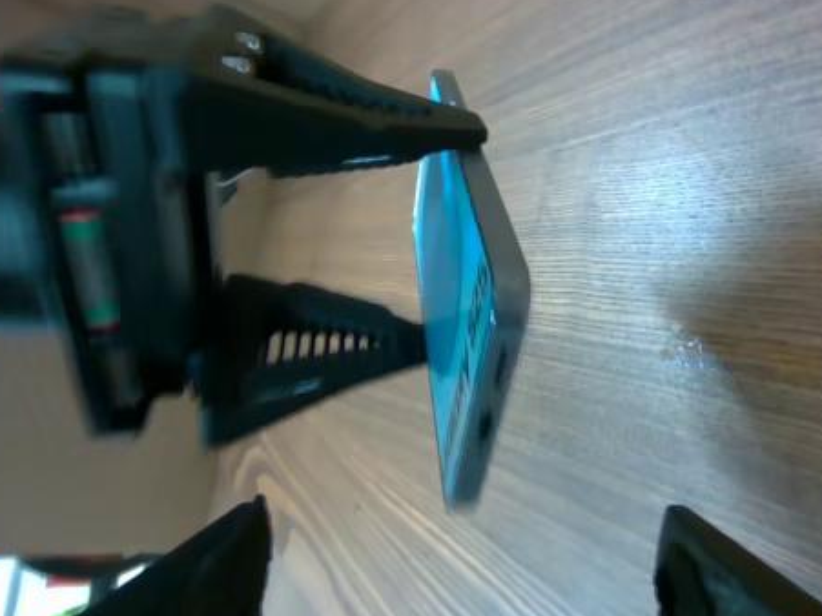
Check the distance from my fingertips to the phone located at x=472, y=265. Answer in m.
I estimate 0.055 m.

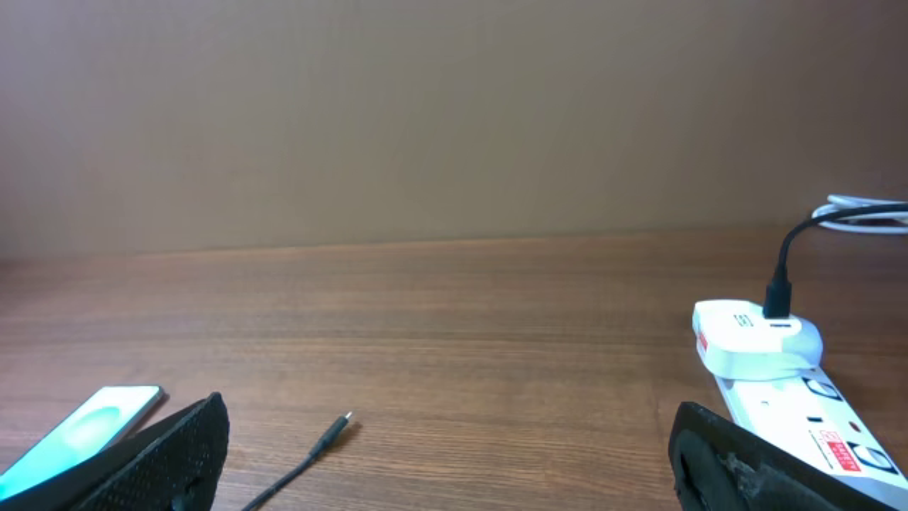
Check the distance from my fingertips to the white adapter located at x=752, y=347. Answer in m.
I estimate 0.281 m.

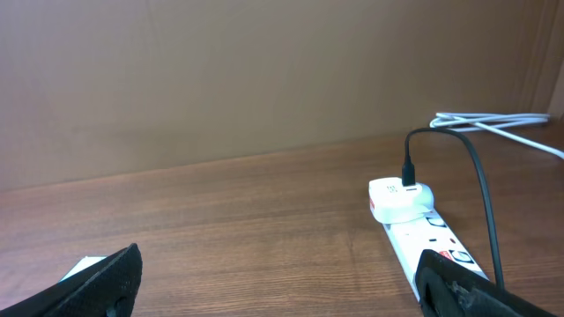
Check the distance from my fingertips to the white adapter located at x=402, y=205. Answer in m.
I estimate 0.266 m.

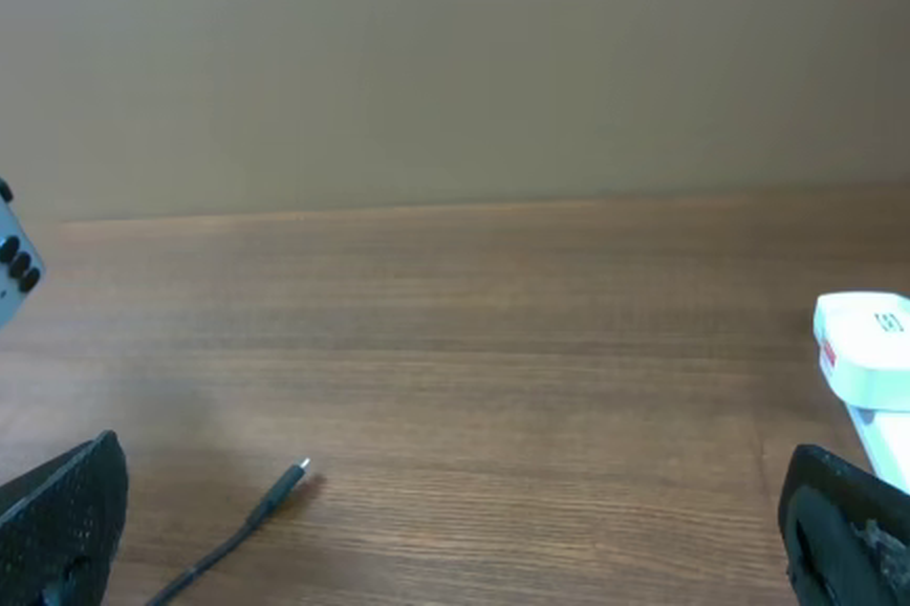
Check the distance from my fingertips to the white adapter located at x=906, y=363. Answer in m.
I estimate 0.281 m.

